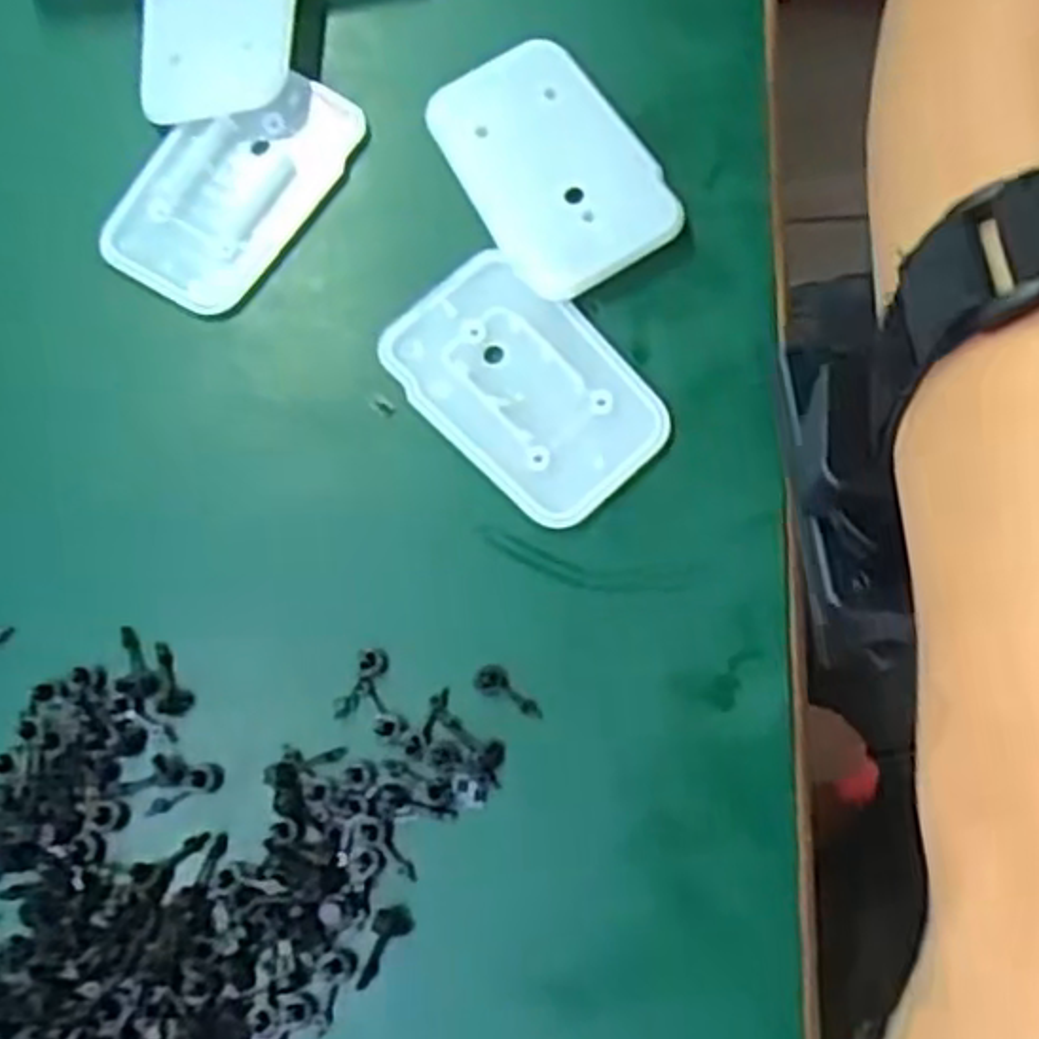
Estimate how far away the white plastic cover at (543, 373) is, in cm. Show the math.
Endpoints: (429, 292), (624, 487)
True span ≈ 6.7 cm
Span in pixels = √((624 - 429)² + (487 - 292)²) = 276 px
Focal length ≈ 1140 px
Distance = focal length × true span / span in pixels = 1140 × 6.7 / 276 = 27.7 cm
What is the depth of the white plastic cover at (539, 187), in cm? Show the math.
Endpoints: (492, 59), (619, 274)
True span ≈ 6.4 cm
Span in pixels = √((619 - 492)² + (274 - 59)²) = 250 px
Distance = focal length × true span / span in pixels = 1140 × 6.4 / 250 = 29.2 cm
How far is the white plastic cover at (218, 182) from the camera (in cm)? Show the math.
Endpoints: (316, 81), (150, 292)
True span ≈ 7.0 cm
Span in pixels = √((316 - 150)² + (292 - 81)²) = 268 px
Distance = focal length × true span / span in pixels = 1140 × 7.0 / 268 = 29.8 cm
